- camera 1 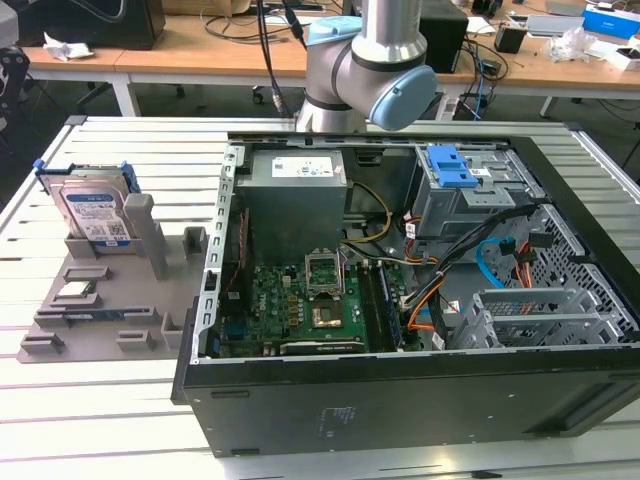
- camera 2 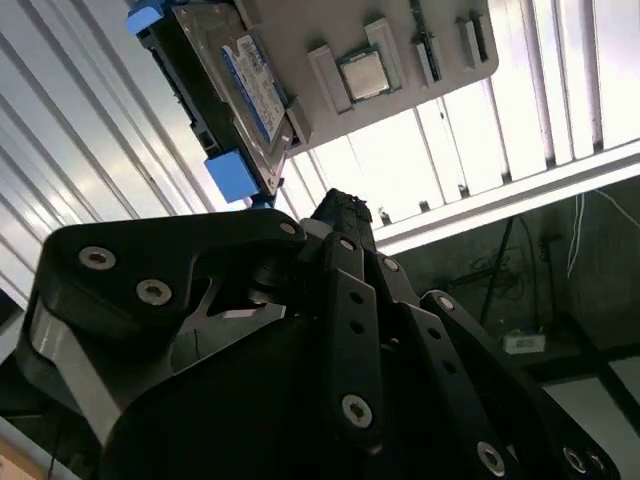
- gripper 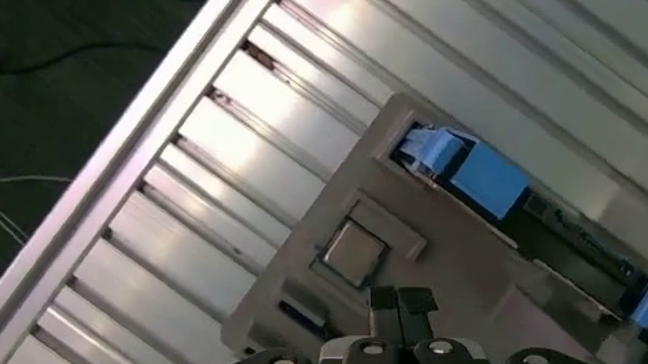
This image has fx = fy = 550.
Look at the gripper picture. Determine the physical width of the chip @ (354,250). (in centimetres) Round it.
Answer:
~3 centimetres.
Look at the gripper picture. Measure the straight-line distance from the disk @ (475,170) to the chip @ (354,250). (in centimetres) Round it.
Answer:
~16 centimetres.
